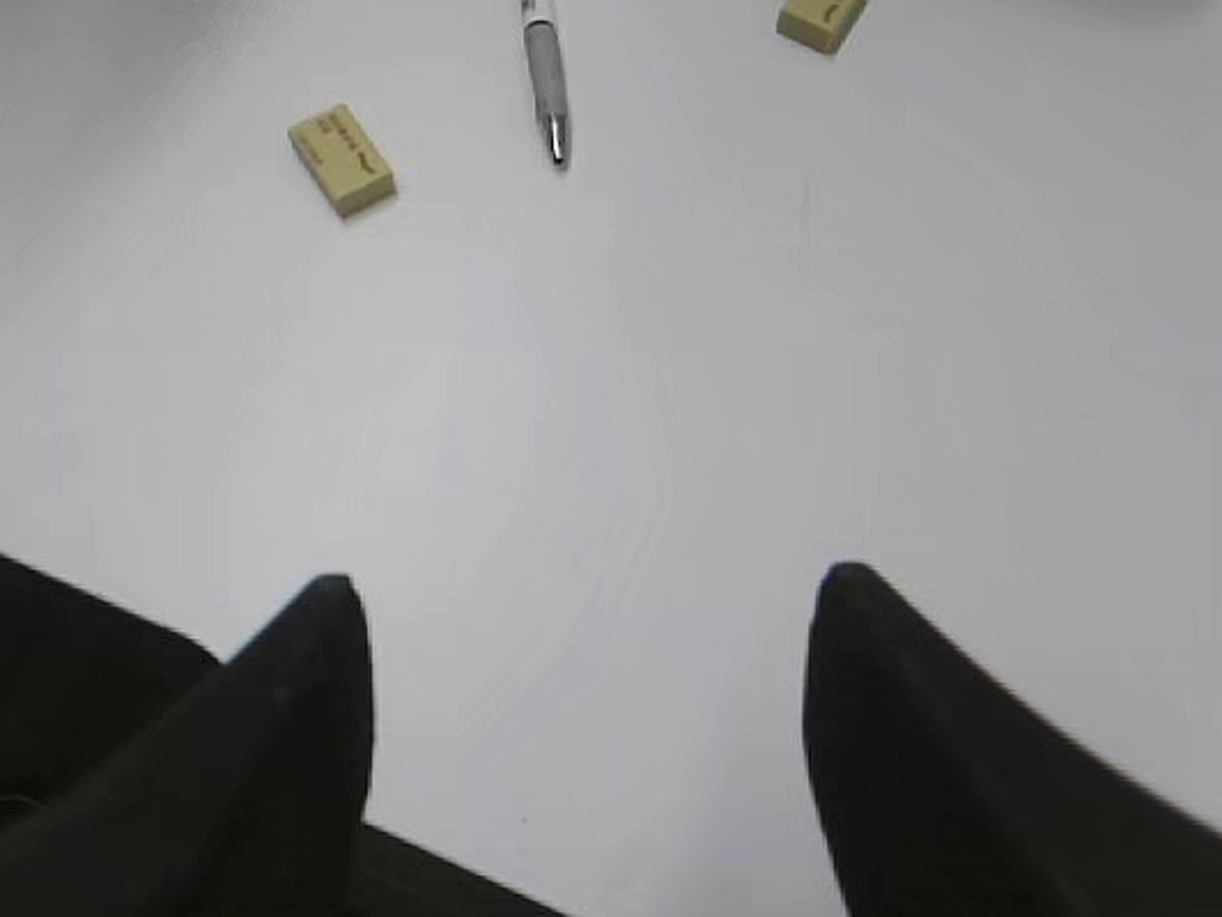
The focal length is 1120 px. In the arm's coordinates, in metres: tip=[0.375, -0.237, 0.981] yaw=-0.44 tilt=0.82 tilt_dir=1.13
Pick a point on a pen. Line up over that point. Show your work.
Pen: pixel (538, 37)
Where the gripper would land: (580, 796)
Offset right in the picture: about -0.014 m
Offset up in the picture: about 0.245 m
Picture right, in the arm's axes = (cos(yaw), sin(yaw)) = (cos(-0.44), sin(-0.44)) = (0.905, -0.426)
Picture up, in the arm's axes = (-sin(yaw), cos(yaw)) = (0.426, 0.905)
Move = offset right * picture right + offset up * picture up = -0.014 * (0.905, -0.426) + 0.245 * (0.426, 0.905) = (0.092, 0.228) m
Target = tip + move = (0.375, -0.237) + (0.092, 0.228) = (0.467, -0.009) m
Distance to move = sqrt(0.092^2 + 0.228^2) = 0.246 m
Lined up before moving (within 0.02 m)? 0.246 >= 0.02, so no
